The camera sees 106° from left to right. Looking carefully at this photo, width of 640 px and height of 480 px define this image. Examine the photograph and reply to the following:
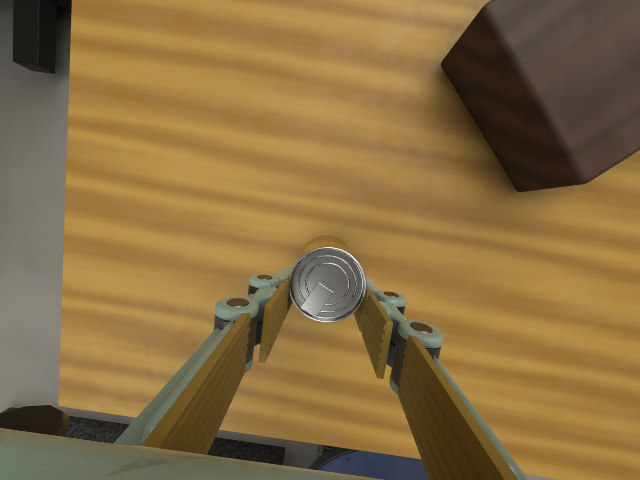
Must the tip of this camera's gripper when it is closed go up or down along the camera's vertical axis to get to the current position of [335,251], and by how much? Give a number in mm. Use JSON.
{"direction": "up", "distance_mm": 39}

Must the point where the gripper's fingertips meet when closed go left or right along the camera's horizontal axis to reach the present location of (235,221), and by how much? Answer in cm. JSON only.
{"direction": "left", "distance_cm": 11.0}

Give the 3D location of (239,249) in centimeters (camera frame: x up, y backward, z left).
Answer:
(-1.2, -30.8, 10.2)

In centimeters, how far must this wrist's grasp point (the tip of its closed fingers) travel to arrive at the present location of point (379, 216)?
14.8

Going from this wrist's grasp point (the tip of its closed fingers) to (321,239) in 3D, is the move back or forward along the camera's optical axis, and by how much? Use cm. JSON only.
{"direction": "forward", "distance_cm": 4.5}

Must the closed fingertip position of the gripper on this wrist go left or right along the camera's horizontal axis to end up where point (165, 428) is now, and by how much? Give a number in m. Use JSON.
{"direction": "left", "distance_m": 0.038}

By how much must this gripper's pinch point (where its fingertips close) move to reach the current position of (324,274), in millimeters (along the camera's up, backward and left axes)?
(21, 14, 0)

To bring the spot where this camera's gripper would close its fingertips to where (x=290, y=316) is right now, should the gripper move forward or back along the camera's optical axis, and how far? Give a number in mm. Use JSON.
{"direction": "forward", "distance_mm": 120}

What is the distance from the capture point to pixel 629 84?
8.09 inches

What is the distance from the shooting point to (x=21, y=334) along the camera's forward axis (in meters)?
0.93

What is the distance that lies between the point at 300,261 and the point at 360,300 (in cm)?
5.3

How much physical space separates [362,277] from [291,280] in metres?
0.05

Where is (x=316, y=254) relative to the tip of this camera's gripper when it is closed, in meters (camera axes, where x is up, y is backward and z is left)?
(0.036, 0.015, 0.006)

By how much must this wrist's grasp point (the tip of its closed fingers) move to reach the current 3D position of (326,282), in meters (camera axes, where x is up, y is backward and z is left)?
(0.015, 0.013, -0.001)

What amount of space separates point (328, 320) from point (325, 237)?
0.10 m

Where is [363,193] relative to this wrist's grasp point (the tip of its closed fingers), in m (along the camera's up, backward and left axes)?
(0.104, -0.103, -0.050)

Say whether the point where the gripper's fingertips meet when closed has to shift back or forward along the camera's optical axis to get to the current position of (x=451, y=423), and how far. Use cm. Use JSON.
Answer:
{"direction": "back", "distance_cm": 12.2}

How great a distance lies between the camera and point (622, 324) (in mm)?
306

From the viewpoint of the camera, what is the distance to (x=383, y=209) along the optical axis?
0.30m

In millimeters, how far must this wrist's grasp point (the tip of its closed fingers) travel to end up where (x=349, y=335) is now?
147
